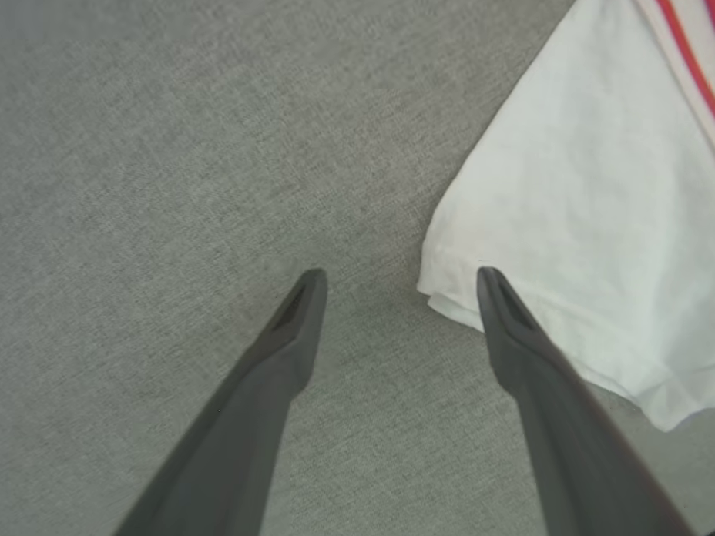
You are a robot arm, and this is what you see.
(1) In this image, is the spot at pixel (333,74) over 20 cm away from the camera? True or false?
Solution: False
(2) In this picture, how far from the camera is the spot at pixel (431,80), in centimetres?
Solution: That's 12.4 cm.
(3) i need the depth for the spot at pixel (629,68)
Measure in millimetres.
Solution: It's about 115 mm away.
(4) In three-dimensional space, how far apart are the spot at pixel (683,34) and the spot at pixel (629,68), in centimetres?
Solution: It comes to 2.2 cm.
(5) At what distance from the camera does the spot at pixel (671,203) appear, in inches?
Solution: Its depth is about 4.9 in.
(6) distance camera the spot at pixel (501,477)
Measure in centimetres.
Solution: Approximately 16.1 cm.
